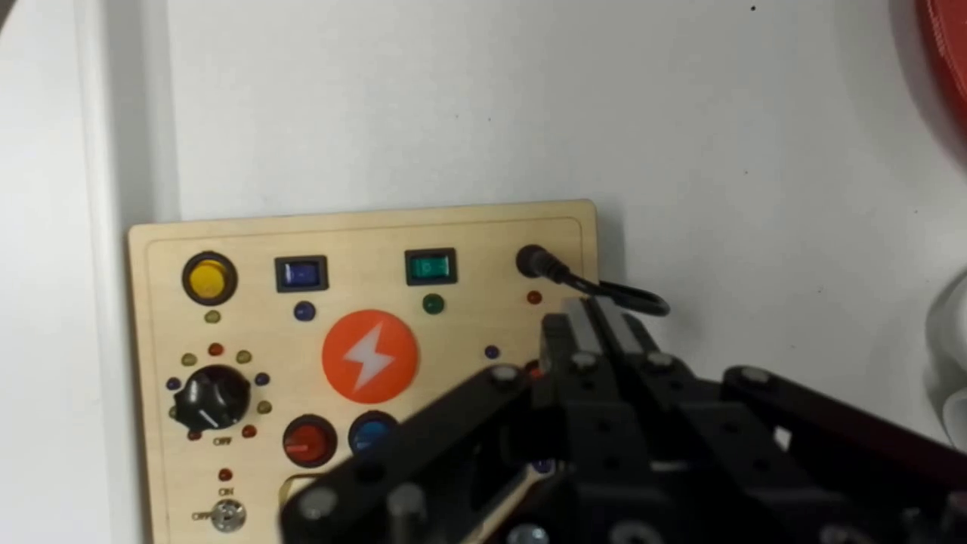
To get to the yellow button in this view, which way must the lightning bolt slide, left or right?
left
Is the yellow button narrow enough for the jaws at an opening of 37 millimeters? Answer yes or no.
yes
